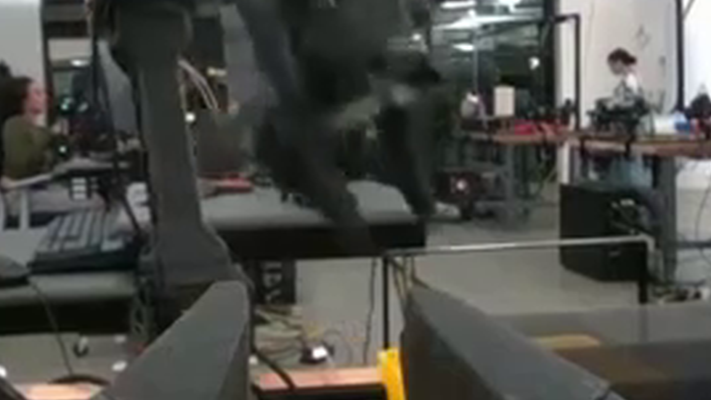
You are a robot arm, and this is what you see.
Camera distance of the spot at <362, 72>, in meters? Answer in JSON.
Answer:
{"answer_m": 0.498}
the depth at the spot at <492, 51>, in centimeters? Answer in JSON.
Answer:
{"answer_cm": 503.4}
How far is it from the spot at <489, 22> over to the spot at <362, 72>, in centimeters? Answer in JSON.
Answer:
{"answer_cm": 469.1}
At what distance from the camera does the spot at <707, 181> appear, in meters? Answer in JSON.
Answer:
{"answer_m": 4.132}
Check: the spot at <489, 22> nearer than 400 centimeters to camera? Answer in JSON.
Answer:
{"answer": false}
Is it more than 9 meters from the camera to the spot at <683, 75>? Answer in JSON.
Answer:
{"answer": false}
